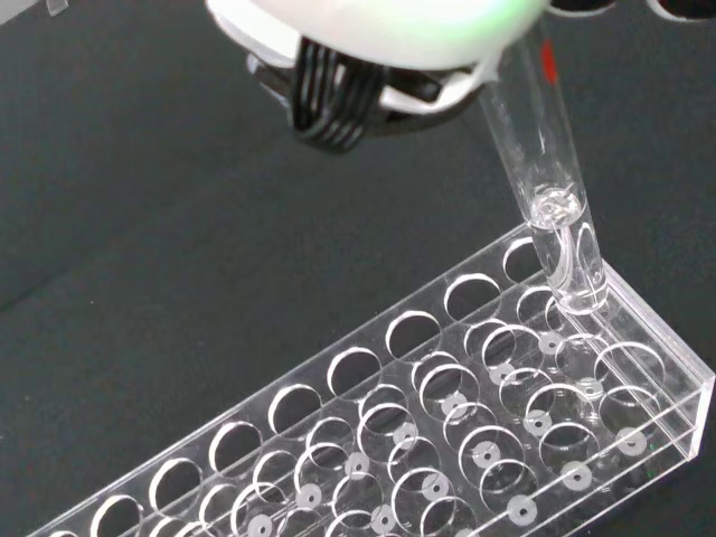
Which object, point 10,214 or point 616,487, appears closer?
point 616,487

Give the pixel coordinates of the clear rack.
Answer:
[448, 426]

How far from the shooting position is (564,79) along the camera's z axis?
1.207 ft

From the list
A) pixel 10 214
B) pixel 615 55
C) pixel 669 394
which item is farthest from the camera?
pixel 10 214

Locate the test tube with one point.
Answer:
(546, 191)

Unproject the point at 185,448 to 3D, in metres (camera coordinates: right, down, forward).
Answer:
(-0.060, 0.061, 0.236)

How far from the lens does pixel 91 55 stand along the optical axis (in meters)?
0.533

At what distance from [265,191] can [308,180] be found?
2.7cm

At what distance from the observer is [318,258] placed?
35.8cm

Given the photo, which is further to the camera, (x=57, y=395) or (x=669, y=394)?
(x=57, y=395)

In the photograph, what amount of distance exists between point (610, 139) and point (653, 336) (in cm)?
16.1

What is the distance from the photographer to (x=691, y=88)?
0.339 m

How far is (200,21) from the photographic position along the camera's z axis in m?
0.509

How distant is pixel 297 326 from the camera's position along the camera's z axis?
34.0cm

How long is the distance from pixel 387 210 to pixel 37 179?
26.2 centimetres

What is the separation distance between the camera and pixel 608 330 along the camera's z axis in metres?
0.219

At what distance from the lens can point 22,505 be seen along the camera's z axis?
33.6 cm

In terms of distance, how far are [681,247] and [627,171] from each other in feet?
0.159

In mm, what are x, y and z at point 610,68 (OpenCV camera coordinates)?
(131, -106, 362)
